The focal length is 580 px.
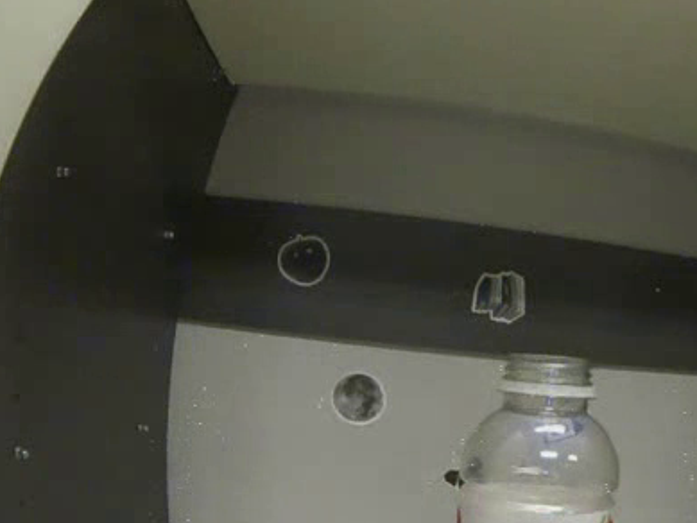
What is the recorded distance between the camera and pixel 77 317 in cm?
29.4

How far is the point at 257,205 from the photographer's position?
0.47 m

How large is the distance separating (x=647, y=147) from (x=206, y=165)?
37.8cm

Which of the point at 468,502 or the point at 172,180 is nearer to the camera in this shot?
the point at 468,502

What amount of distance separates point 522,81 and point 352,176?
158 millimetres

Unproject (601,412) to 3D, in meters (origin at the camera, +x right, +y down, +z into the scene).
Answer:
(0.198, 0.138, 0.409)

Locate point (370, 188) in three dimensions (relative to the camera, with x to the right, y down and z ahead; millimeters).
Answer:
(15, -66, 462)

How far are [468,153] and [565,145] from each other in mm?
83

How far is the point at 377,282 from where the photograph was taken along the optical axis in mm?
446

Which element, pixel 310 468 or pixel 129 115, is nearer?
pixel 129 115

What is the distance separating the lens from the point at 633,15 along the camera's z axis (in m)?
0.29

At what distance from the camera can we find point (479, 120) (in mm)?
461

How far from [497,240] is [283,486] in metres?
0.28

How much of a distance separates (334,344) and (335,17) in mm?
271

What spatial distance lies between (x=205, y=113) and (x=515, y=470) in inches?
14.95

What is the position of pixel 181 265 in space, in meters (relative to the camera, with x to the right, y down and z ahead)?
(-0.138, 0.001, 0.457)

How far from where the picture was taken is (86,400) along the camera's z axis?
0.31 metres

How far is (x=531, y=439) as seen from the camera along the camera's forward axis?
0.604 ft

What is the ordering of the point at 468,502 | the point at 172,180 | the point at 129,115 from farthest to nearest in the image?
the point at 172,180, the point at 129,115, the point at 468,502

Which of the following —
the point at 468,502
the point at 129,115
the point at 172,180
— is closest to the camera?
the point at 468,502

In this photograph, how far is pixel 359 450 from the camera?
1.403 feet

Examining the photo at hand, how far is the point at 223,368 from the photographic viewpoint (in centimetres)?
44.9

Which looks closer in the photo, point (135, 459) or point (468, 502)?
point (468, 502)
